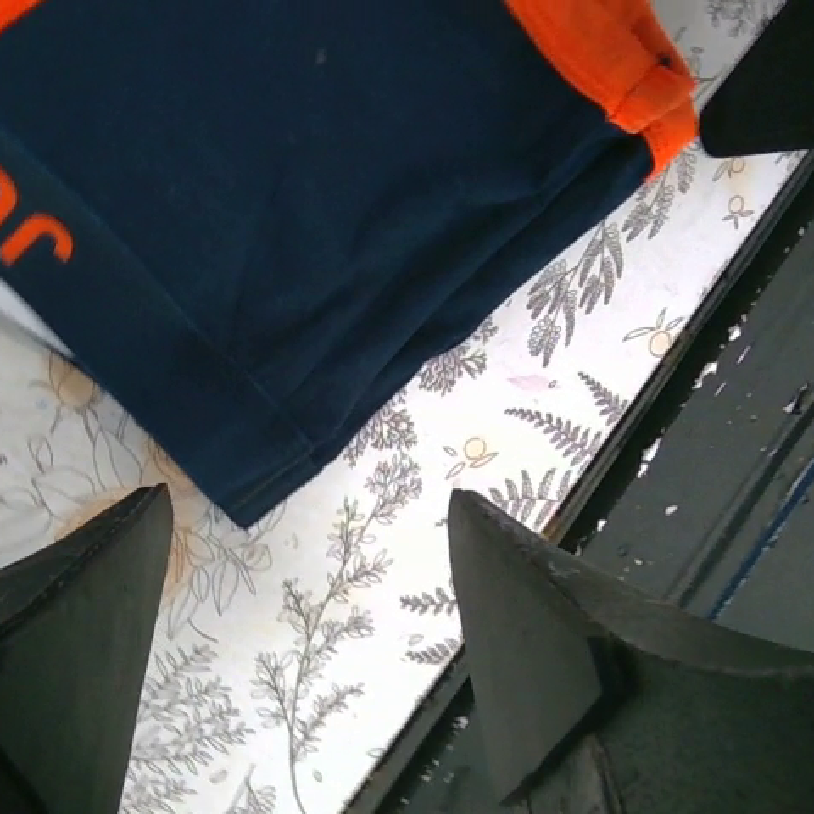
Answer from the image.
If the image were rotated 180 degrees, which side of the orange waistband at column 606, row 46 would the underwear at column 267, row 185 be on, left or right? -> right
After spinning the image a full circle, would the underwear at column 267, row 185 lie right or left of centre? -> left
